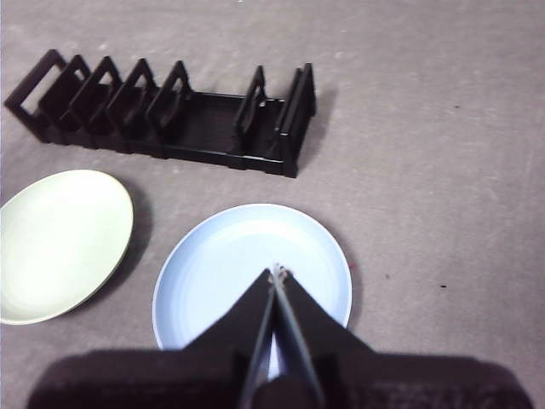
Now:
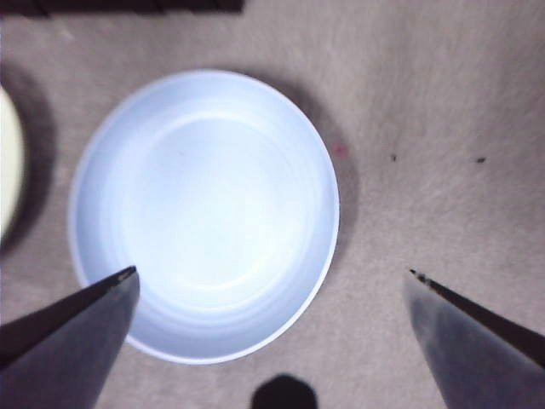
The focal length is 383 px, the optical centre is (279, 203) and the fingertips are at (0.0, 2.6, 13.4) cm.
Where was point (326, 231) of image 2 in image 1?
[341, 315]
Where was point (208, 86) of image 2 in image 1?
[271, 212]
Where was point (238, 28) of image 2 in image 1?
[292, 186]
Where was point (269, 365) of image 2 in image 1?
out of view
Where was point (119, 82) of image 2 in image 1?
[207, 204]
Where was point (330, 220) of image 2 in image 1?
[345, 306]
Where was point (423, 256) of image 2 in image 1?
[405, 346]
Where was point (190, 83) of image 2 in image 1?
[259, 210]
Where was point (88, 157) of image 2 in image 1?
[176, 247]
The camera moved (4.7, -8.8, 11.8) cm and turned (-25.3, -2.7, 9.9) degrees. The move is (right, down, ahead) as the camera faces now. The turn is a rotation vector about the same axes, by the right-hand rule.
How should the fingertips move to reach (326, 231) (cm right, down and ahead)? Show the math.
Match in image 1: (341, 315)
Lens distortion: small
Corrected for the turn = (341, 315) rotated by (25.3, 2.7, -9.9) degrees = (362, 130)
Disparity in y = 130 - 231 = -101 px
Pixels from centre = 130 - 203 = -73 px
Depth = (focal length * move down - pixels from centre * move ahead) / disparity = (383 * (-8.8) - (-73) * 11.8) / (-101) = (-3370.4 - (-861.4)) / (-101) = -2509 / (-101) = 24.8 cm
Right of the camera = (x - centre x) * depth / focal length = (326 - 279) * 24.8 / 383 = 3.0 cm
Down from the camera = (y - centre y) * depth / focal length = (231 - 203) * 24.8 / 383 = 1.8 cm
Offset = (right, down, depth) - fingertips = (3.0, 1.8, 24.8) - (0.0, 2.6, 13.4) = (3.0, -0.8, 11.4) cm
Between the fingers? no
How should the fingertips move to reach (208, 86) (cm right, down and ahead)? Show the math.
Match in image 1: (271, 212)
Lens distortion: small
Corrected for the turn = (271, 212) rotated by (25.3, 2.7, -9.9) degrees = (275, 34)
Disparity in x = 275 - 208 = 67 px
Pixels from centre = 275 - 279 = -4 px
Depth = (focal length * move right - pixels from centre * move ahead) / disparity = (383 * 4.7 - (-4) * 11.8) / 67 = (1800.1 - (-47.2)) / 67 = 1847.3 / 67 = 27.6 cm
Right of the camera = (x - centre x) * depth / focal length = (208 - 279) * 27.6 / 383 = -5.1 cm
Down from the camera = (y - centre y) * depth / focal length = (86 - 203) * 27.6 / 383 = -8.4 cm
Offset = (right, down, depth) - fingertips = (-5.1, -8.4, 27.6) - (0.0, 2.6, 13.4) = (-5.1, -11.0, 14.2) cm
Between the fingers? no
